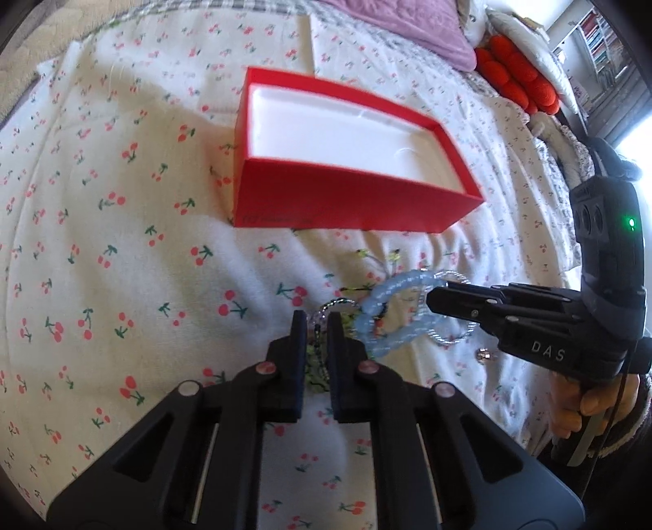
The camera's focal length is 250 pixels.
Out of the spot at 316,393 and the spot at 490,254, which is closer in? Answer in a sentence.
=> That's the spot at 316,393.
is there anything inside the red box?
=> no, the box looks empty.
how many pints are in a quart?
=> 2 pints
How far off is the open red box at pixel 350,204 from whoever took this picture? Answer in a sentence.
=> It's about 5.5 in away.
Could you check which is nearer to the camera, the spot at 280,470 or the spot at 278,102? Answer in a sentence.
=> The spot at 280,470 is nearer.
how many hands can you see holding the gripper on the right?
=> there's one hand holding it.
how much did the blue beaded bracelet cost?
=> can't tell from a photo
